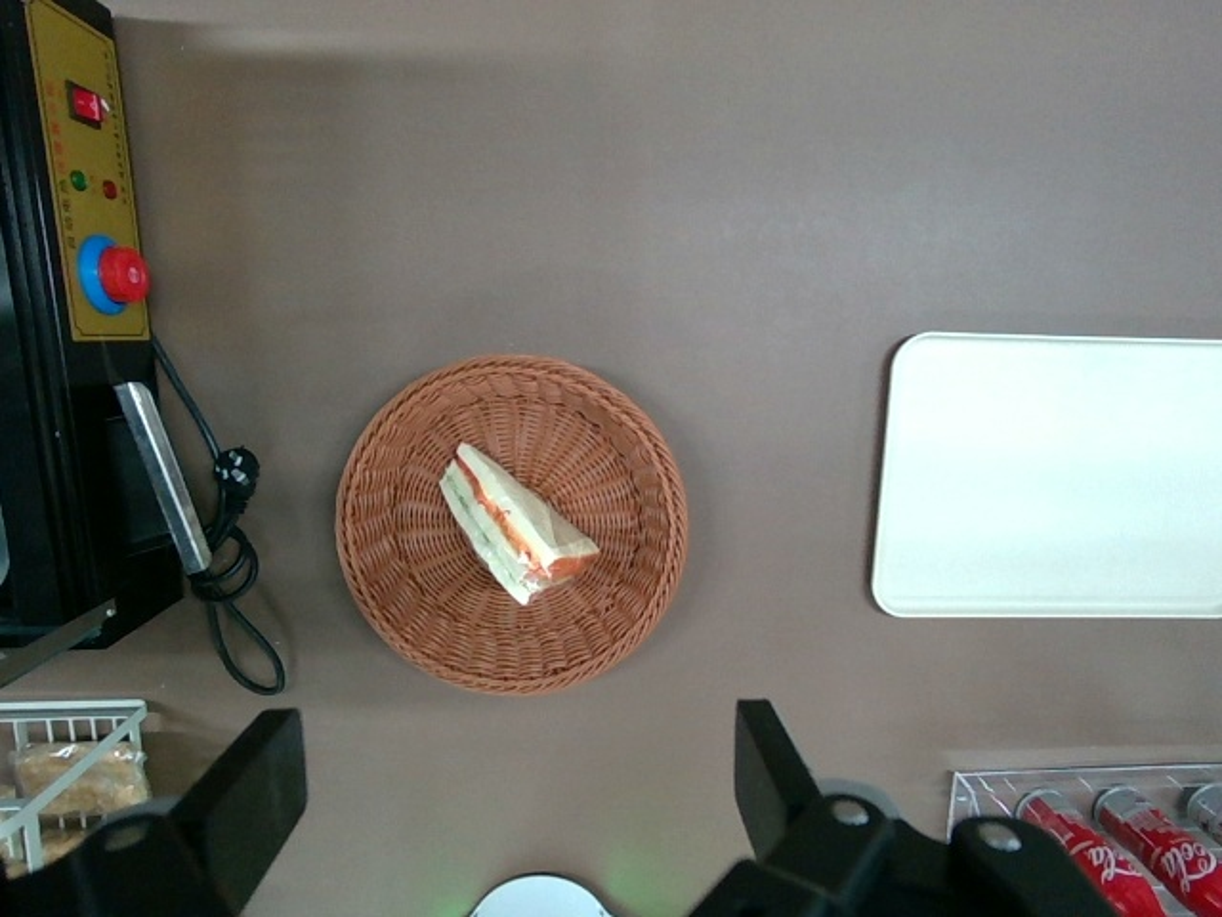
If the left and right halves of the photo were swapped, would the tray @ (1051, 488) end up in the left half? yes
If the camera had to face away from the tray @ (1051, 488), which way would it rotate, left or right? left
